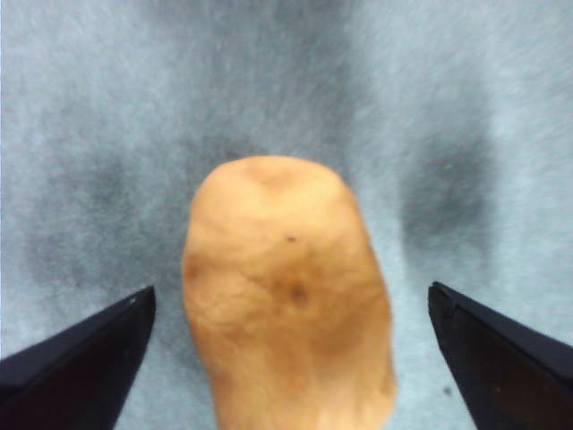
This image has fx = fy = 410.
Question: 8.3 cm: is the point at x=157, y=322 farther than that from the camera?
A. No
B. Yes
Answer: B

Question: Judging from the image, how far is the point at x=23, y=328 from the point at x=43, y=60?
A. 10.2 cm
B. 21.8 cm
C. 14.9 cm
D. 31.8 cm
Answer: A

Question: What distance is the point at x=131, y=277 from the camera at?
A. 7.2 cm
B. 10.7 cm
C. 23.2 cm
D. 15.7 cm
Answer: D

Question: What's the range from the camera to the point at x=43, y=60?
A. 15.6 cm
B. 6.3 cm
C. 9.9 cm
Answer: A

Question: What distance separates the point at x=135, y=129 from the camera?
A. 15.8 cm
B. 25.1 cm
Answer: A

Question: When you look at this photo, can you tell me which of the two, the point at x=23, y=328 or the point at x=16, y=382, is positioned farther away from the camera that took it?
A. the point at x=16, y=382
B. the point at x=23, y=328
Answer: B

